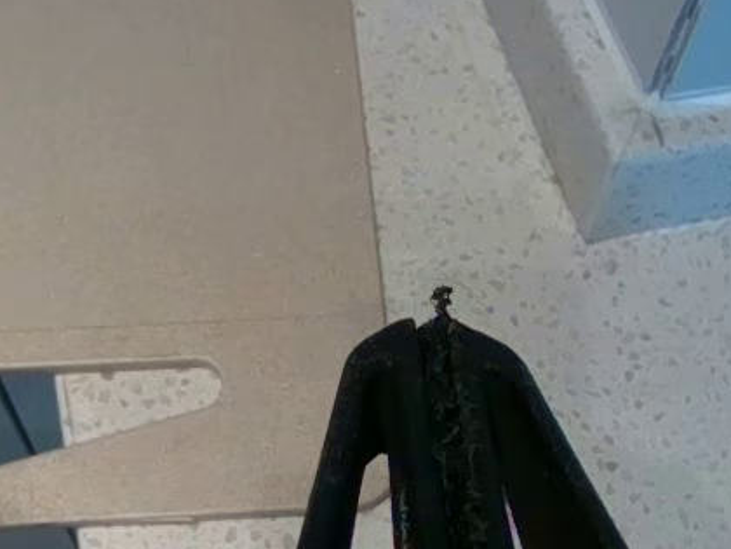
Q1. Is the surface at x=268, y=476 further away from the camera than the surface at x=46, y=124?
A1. Nope.

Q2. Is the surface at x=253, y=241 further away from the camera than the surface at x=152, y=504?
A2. Yep.

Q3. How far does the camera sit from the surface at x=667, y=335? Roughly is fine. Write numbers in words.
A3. Thirty-four centimetres.

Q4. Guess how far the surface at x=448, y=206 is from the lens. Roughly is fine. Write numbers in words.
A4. Thirty-six centimetres.

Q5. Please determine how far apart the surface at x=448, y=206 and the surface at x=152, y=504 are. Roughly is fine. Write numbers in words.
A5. Thirteen centimetres.

